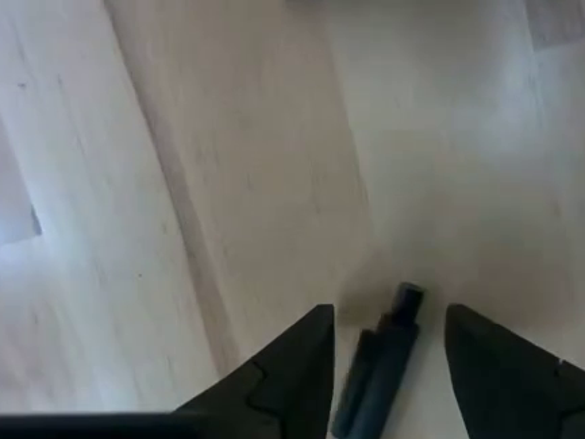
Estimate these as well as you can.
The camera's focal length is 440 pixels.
**Question:** Which way should you move, and how far in each direction, so you point directly at the dark blue pen? In millimeters, please.
**Answer:** 5 to the left, then 6 down

**Question:** Compute the depth of the dark blue pen in camera coordinates. In millimeters, please.
**Answer:** 101

